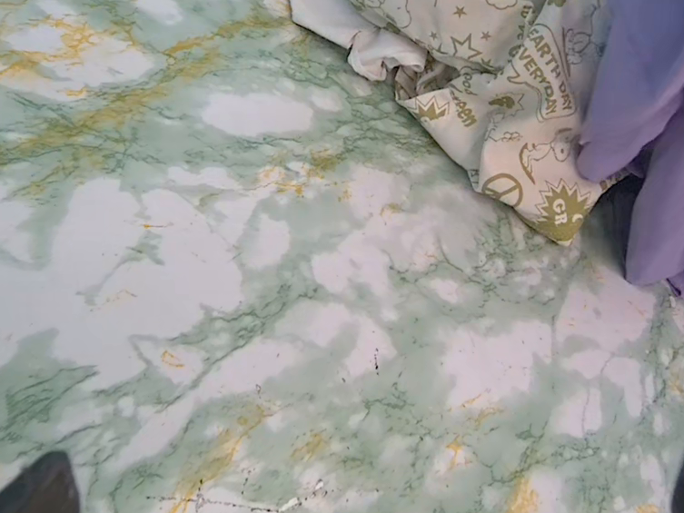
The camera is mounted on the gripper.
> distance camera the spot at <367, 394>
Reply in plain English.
The spot at <367, 394> has a depth from the camera of 36.4cm.
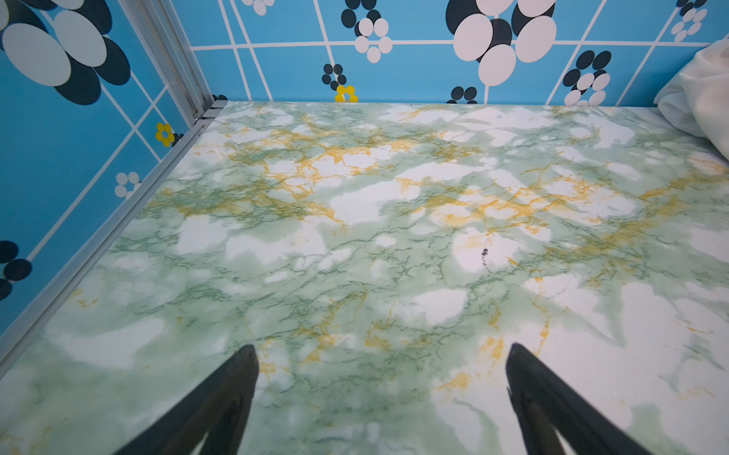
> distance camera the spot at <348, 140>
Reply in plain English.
The spot at <348, 140> has a depth from the camera of 32.3cm.
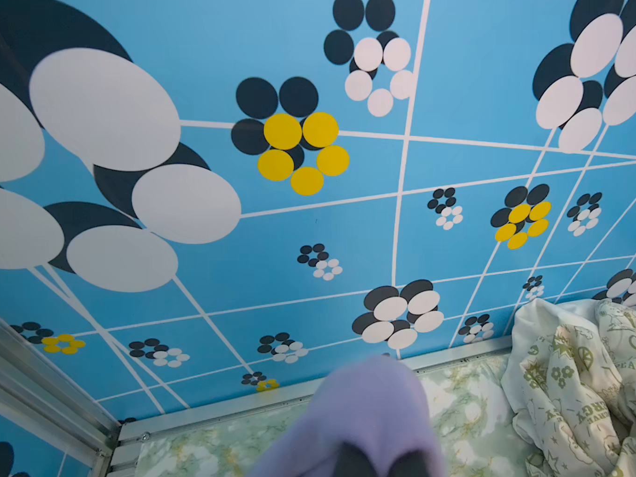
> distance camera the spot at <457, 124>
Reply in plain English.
The spot at <457, 124> has a depth from the camera of 29.9cm.
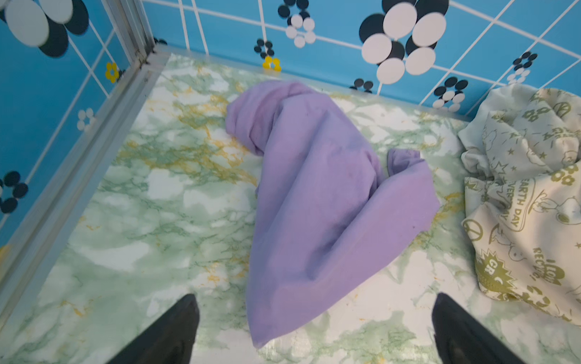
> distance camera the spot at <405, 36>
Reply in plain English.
The spot at <405, 36> has a depth from the camera of 40.2cm.
